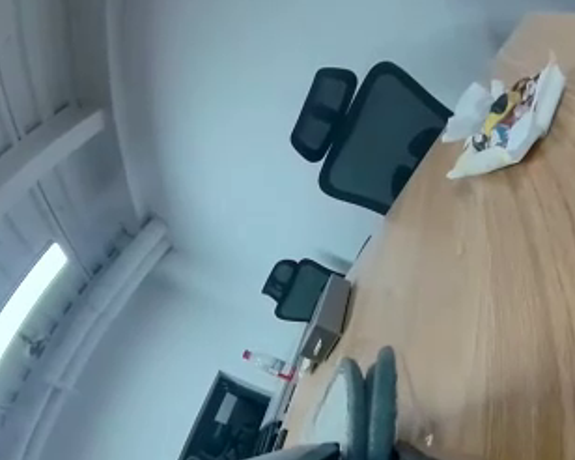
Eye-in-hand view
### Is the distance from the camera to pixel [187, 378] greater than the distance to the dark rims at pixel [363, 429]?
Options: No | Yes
Yes

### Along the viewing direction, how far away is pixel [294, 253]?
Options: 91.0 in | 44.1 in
91.0 in

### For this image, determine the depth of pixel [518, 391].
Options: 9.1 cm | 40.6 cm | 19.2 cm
9.1 cm

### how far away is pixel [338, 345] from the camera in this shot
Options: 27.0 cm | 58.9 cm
58.9 cm

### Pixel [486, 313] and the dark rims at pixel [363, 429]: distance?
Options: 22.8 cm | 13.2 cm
13.2 cm

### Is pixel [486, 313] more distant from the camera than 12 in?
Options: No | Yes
No

